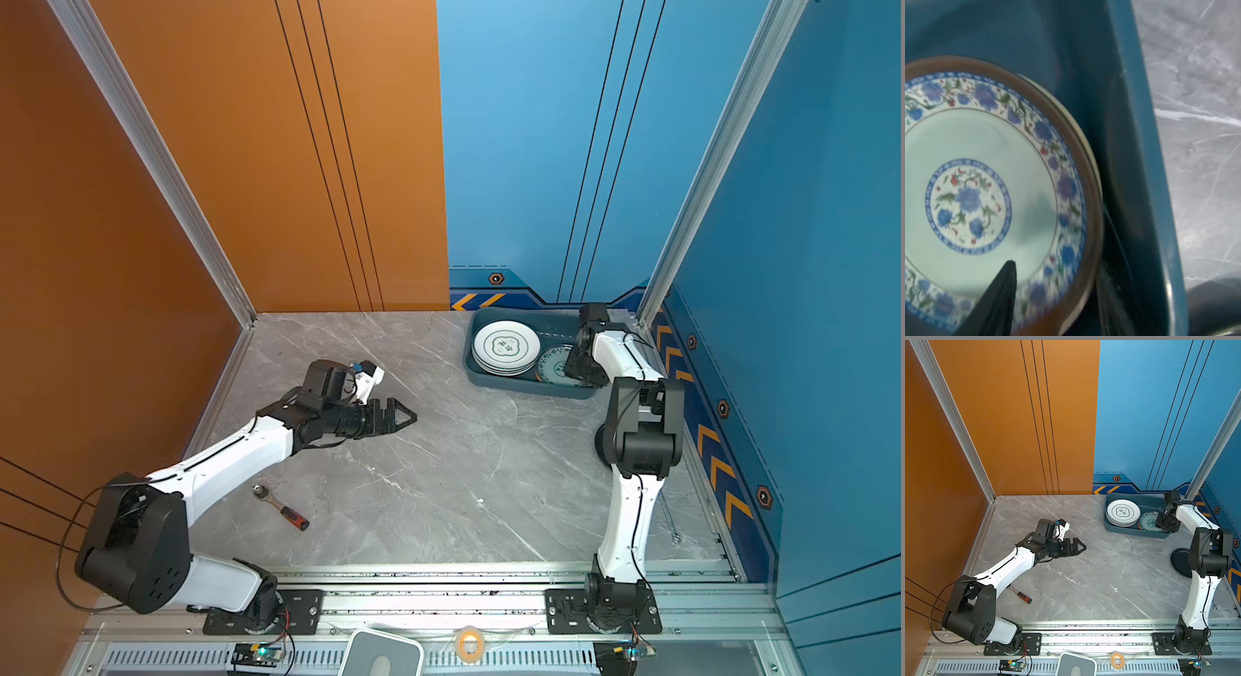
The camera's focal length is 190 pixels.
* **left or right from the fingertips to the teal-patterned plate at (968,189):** left
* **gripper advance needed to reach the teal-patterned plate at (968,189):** 3.0 cm
